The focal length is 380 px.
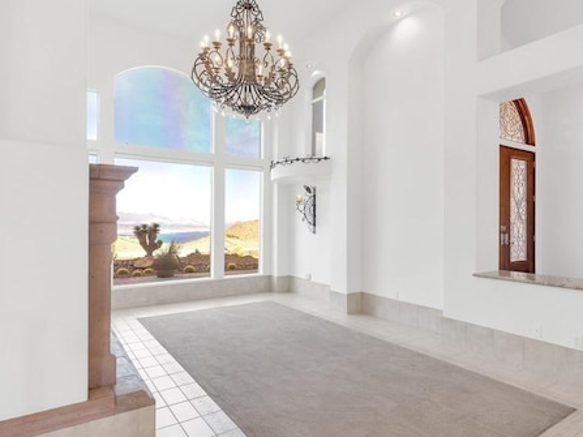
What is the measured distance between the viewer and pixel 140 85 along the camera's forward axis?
6814 mm

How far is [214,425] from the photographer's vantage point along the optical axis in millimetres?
2701

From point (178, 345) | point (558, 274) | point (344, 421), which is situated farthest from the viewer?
point (558, 274)

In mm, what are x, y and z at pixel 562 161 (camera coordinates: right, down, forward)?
(4042, -854, 5327)

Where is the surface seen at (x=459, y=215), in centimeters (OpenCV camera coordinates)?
(188, -3, 409)

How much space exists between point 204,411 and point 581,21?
6111 millimetres

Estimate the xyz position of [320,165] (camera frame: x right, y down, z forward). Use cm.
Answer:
(49, -87, 623)

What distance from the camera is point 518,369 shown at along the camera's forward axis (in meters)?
3.46

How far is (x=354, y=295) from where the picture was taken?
586 cm

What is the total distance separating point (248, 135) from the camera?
772 cm

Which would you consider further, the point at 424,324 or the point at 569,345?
the point at 424,324

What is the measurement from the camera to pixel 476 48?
12.9 ft

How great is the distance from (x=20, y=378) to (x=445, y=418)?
2615 millimetres

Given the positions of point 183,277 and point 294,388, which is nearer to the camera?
point 294,388

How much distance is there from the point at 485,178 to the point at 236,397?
3.27 meters

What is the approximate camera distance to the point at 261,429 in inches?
103

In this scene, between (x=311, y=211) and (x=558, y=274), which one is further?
(x=311, y=211)

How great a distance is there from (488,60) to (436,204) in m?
1.77

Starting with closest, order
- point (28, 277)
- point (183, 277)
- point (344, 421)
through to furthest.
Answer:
point (28, 277), point (344, 421), point (183, 277)

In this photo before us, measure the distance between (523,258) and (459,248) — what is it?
2310 millimetres

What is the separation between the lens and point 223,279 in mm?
7315

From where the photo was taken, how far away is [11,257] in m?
2.00

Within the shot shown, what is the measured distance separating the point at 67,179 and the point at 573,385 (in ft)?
13.4
